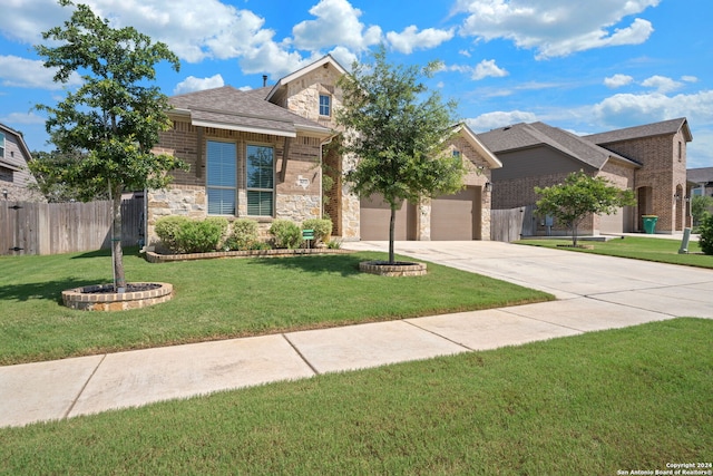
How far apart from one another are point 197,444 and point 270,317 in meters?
2.93

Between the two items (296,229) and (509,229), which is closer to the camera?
(296,229)

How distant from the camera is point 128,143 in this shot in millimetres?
5719

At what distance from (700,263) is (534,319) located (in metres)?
9.63

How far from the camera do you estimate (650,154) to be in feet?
88.8

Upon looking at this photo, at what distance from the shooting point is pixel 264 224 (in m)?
11.7

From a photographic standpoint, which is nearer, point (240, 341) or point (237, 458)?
point (237, 458)

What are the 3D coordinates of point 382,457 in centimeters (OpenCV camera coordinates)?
(14, 121, 222)

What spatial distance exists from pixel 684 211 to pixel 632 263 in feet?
78.5

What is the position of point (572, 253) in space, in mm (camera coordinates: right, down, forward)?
(7611, 551, 14250)

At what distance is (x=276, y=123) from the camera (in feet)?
36.8

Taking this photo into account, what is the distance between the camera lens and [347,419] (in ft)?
8.59

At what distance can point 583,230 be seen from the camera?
22.8 m

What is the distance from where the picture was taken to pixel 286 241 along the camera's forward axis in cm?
1145

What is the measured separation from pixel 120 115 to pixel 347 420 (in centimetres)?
538

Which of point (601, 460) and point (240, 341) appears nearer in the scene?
point (601, 460)

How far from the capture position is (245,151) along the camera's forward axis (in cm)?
1150

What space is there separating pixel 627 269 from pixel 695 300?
12.9 feet

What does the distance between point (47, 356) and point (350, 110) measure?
672 cm

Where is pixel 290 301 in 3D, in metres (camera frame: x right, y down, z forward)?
(-0.98, 0.94, 5.99)

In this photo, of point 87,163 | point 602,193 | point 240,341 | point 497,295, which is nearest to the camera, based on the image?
point 240,341

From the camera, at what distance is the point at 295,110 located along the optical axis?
53.6ft

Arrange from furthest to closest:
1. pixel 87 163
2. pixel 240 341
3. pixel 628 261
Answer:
pixel 628 261, pixel 87 163, pixel 240 341
